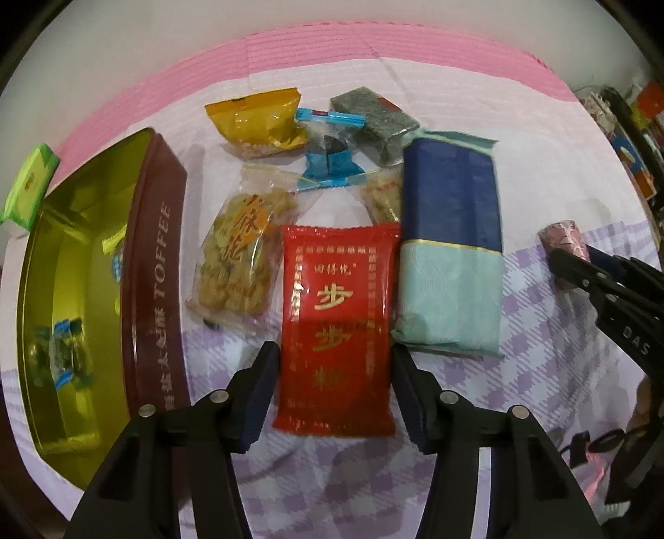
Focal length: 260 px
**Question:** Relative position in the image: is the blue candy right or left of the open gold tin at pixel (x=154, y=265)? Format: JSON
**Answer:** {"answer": "right"}

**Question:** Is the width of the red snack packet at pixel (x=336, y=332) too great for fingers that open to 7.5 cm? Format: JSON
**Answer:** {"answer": false}

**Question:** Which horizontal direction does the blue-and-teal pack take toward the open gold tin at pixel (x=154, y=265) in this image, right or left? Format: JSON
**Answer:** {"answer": "left"}

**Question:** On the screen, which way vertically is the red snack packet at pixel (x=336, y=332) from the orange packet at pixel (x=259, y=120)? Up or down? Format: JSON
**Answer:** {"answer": "down"}

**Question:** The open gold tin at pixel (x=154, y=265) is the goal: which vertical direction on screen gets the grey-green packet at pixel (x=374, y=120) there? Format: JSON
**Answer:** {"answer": "down"}

